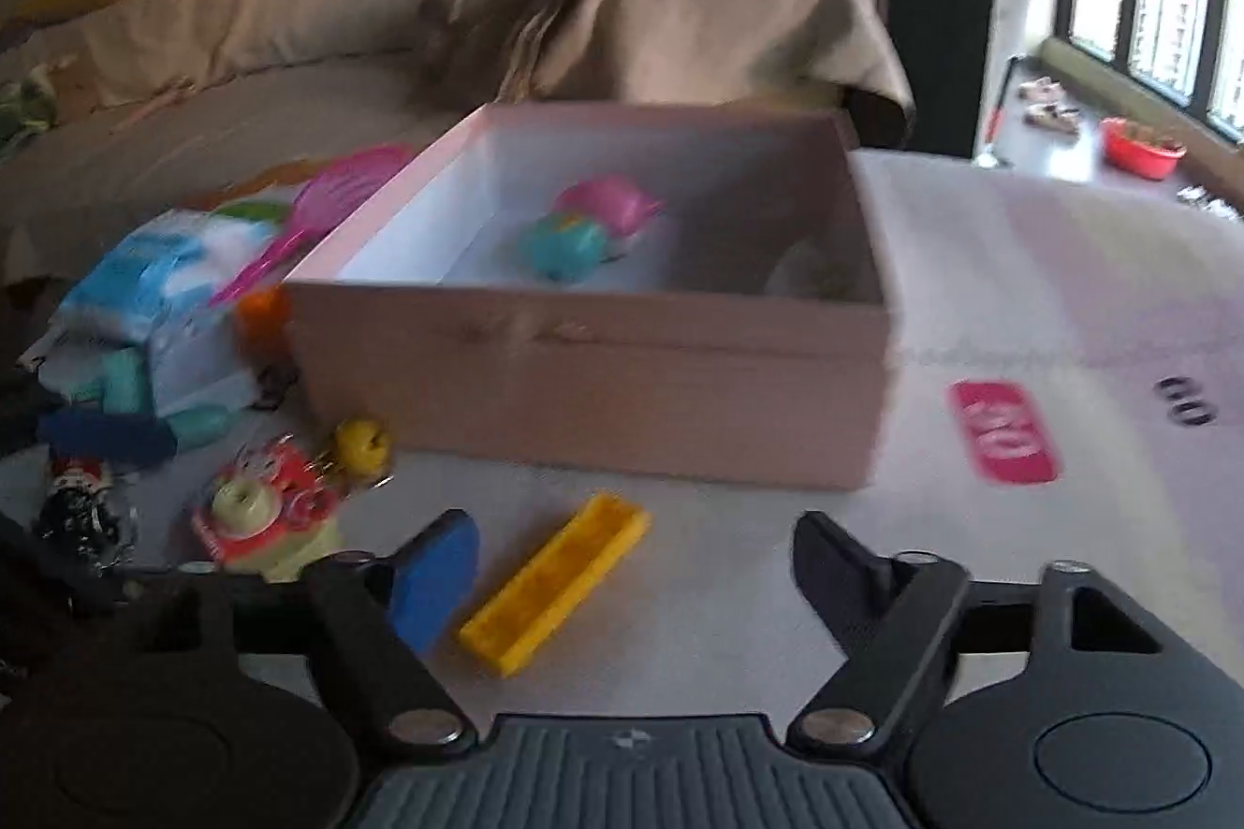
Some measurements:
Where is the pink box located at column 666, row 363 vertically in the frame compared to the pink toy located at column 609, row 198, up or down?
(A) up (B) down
(B) down
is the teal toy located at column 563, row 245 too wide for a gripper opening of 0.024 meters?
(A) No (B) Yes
(B) Yes
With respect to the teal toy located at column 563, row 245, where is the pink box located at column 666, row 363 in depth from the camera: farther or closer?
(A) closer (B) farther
(A) closer
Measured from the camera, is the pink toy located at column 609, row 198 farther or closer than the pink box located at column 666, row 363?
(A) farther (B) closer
(A) farther
